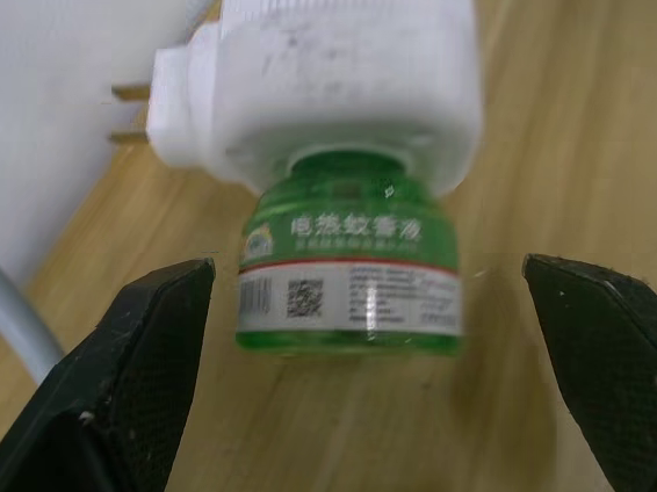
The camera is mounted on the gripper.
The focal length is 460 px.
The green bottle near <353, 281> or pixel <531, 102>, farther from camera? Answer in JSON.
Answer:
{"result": "pixel <531, 102>"}
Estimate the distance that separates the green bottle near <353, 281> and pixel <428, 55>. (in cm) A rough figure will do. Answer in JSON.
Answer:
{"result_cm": 4}
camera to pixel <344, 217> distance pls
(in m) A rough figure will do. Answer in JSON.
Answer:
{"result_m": 0.08}
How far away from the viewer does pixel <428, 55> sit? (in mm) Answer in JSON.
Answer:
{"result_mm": 73}
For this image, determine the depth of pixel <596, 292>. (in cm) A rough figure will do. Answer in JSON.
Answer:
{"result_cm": 8}
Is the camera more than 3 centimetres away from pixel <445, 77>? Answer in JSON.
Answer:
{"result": true}
